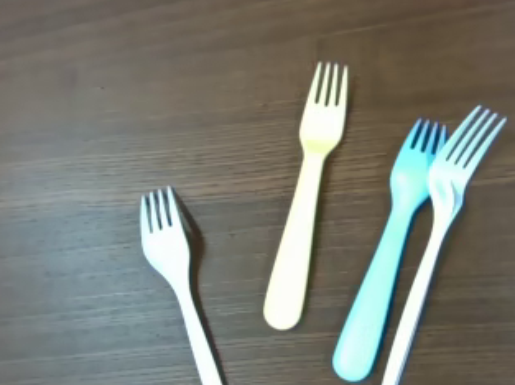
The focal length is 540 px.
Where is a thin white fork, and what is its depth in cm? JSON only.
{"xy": [454, 163], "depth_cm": 30.0}
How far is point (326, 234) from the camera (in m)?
0.320
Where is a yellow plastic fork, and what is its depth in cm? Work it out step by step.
Pixel: (326, 102)
Endpoints: (280, 329), (334, 65)
Span in the image = √((334 - 280)² + (329 - 65)²) = 269 px
Physical span ≈ 16.5 cm
Distance = focal length · physical span / span in the image = 540 · 16.5 / 269 = 33.1 cm
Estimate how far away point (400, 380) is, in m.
0.300
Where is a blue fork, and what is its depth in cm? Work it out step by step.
Pixel: (366, 320)
Endpoints: (348, 380), (430, 122)
Span in the image = √((430 - 348)² + (380 - 122)²) = 271 px
Physical span ≈ 15.9 cm
Distance = focal length · physical span / span in the image = 540 · 15.9 / 271 = 31.7 cm
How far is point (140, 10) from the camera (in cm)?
36.4
